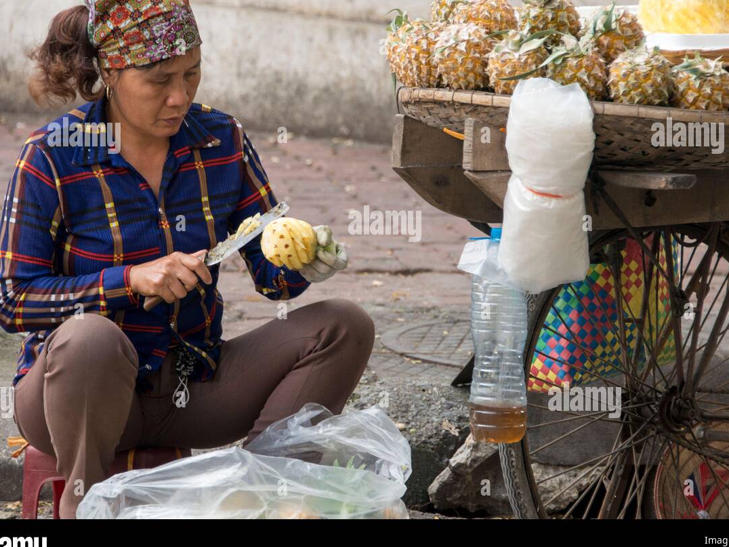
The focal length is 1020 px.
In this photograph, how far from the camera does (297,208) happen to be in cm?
626

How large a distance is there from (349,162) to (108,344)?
18.2 ft

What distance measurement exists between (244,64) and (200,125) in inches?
224

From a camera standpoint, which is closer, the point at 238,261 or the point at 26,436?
the point at 26,436

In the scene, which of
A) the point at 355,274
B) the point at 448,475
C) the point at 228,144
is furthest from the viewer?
the point at 355,274

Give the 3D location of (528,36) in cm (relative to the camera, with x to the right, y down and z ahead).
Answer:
(36, -52, 223)

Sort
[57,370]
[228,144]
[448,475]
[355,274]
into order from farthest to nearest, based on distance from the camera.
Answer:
[355,274]
[448,475]
[228,144]
[57,370]

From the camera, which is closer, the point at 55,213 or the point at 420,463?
the point at 55,213

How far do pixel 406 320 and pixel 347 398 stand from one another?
2.00m

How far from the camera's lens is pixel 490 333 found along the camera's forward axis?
9.03 feet

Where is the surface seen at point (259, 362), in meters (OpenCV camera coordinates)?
(-0.26, 0.22, 2.58)

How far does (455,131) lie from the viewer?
7.94ft

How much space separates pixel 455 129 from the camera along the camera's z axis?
2.38 metres

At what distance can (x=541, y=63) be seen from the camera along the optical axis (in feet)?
7.13

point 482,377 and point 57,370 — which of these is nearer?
point 57,370

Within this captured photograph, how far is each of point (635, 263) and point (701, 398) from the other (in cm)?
49

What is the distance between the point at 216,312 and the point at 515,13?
3.51 ft

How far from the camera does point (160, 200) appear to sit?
2484 mm

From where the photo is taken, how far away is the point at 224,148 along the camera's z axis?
104 inches

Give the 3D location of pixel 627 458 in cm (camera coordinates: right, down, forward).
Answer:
(73, 51, 282)

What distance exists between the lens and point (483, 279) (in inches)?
102

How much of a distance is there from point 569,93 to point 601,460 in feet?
3.77
